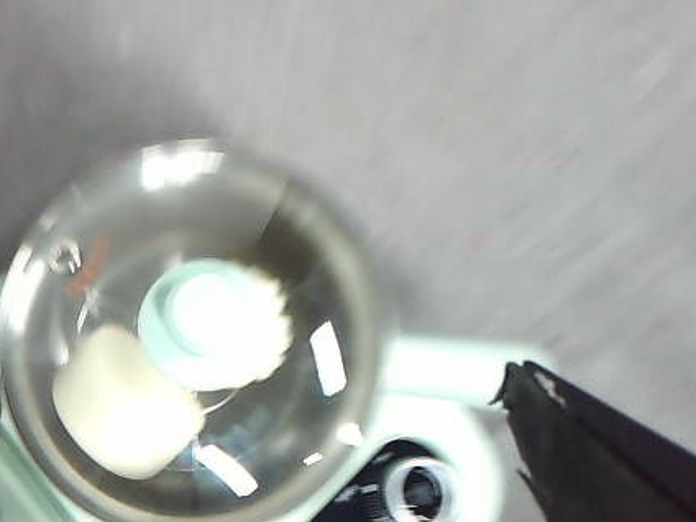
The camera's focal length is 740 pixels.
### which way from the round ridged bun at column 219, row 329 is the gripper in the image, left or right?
Right

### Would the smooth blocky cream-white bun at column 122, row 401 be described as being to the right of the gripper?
No

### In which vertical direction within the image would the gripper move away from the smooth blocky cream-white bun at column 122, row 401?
Up

